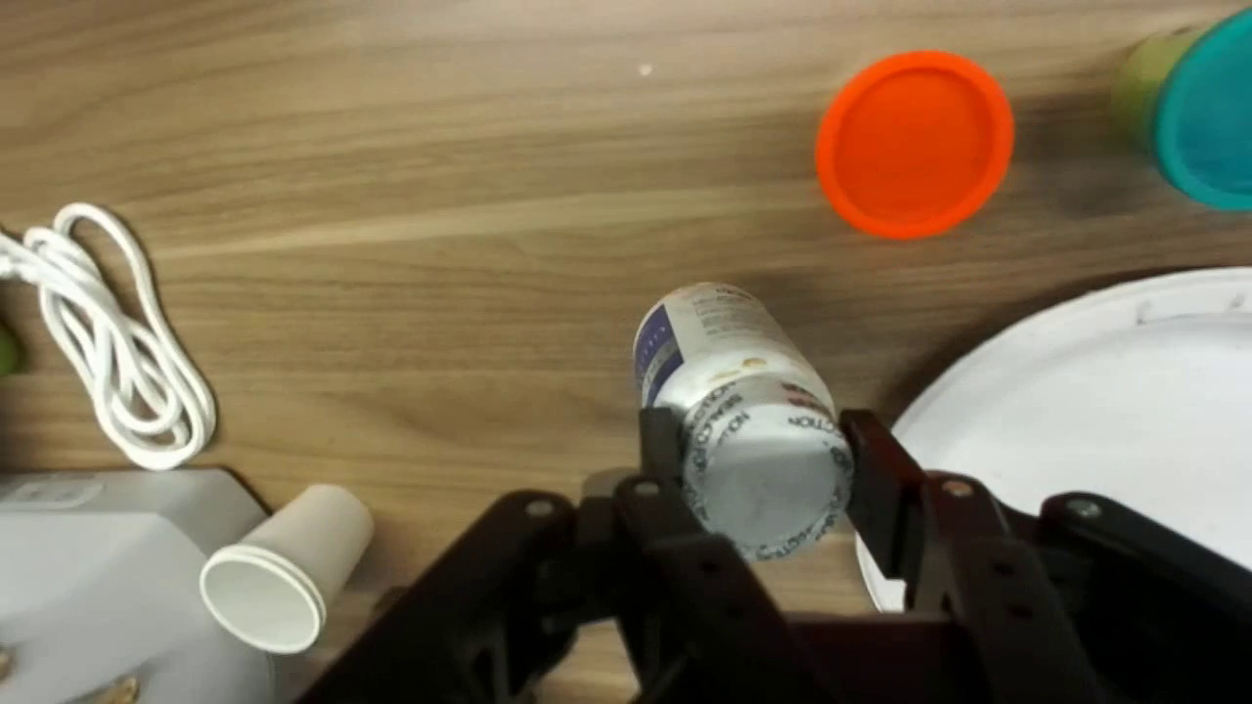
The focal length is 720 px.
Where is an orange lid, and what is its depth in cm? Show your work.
Pixel: (915, 135)
Endpoints: (866, 70), (964, 218)
Apparent size = sqrt((964 - 866)^2 + (218 - 70)^2) = 178 px
Physical size: about 5.0 cm
Distance = focal length * physical size / apparent size = 720 * 5.0 / 178 = 20.2 cm
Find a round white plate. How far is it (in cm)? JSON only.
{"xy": [1093, 404], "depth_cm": 27.1}
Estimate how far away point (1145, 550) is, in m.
0.107
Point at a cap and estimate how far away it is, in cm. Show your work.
Pixel: (1201, 128)
Endpoints: (1201, 38), (1201, 201)
Apparent size = 201 - 38 = 163 px
Physical size: about 4.0 cm
Distance = focal length * physical size / apparent size = 720 * 4.0 / 163 = 17.7 cm
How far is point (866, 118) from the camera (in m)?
0.197
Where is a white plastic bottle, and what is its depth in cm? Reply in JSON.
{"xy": [724, 370], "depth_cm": 16.1}
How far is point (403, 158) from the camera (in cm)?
29.0
